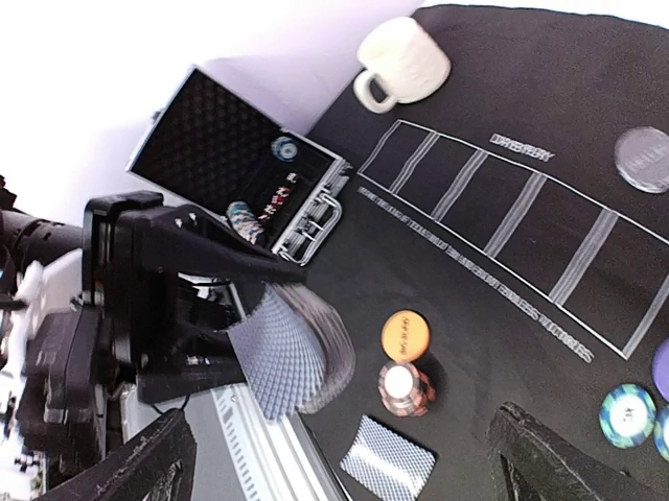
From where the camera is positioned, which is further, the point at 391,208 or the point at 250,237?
the point at 250,237

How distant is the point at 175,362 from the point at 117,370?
30 millimetres

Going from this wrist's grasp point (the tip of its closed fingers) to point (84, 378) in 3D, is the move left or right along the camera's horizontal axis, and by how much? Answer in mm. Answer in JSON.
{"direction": "left", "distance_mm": 66}

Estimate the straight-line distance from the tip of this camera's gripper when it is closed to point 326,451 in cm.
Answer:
28.4

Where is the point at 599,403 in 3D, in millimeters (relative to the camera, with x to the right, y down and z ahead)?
(188, 111, 189)

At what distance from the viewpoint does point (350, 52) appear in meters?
0.615

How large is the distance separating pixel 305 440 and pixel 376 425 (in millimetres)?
101

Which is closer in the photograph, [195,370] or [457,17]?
[195,370]

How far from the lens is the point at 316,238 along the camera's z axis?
0.469 meters

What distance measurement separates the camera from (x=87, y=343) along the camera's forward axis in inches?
3.33

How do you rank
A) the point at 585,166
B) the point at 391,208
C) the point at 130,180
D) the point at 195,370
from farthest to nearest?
the point at 130,180
the point at 391,208
the point at 585,166
the point at 195,370

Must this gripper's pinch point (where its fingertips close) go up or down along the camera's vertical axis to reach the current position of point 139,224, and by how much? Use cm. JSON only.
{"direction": "up", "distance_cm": 6.2}

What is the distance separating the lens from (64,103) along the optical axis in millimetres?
432

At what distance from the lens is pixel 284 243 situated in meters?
0.475

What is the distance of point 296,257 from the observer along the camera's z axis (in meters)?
0.479

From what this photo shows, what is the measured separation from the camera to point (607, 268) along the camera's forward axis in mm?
221

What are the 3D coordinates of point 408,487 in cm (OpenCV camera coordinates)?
(6.2, 20.8, 25.6)

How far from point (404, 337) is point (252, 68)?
0.507 meters

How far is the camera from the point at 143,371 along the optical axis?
0.144m

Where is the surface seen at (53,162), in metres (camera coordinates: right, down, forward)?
(-0.491, -0.150, 0.471)

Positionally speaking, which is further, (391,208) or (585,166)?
(391,208)

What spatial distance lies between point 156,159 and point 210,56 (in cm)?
19.4

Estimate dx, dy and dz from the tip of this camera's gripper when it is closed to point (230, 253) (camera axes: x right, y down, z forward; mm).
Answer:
(-46, -50, 54)

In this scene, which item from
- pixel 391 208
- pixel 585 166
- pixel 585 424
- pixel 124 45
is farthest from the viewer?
pixel 124 45

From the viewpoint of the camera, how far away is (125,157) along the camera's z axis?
0.535 meters

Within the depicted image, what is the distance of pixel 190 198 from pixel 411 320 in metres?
0.446

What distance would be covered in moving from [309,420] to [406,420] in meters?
0.120
